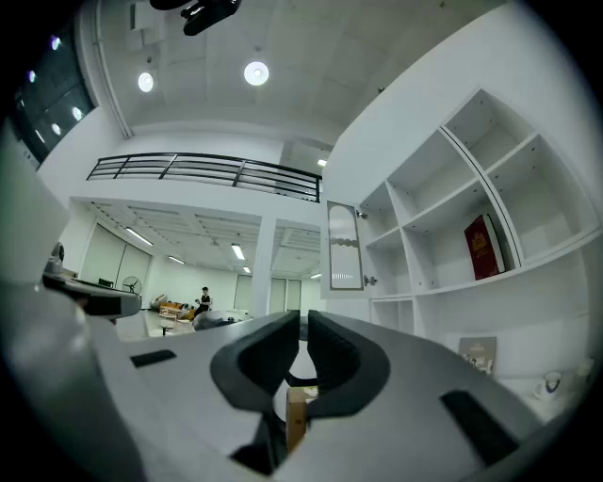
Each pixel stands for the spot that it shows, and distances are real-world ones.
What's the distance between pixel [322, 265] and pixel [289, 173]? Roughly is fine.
2.7 metres

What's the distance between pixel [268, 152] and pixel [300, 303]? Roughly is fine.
6.7 metres

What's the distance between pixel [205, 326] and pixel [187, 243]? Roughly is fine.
4.1 metres

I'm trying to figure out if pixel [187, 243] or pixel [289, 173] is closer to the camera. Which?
Pixel [289, 173]

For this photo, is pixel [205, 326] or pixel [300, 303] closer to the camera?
Pixel [205, 326]

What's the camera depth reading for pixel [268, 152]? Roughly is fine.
3.2 metres

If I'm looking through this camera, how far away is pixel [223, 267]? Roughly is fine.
5.8 metres

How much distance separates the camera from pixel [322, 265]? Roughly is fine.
0.7 metres

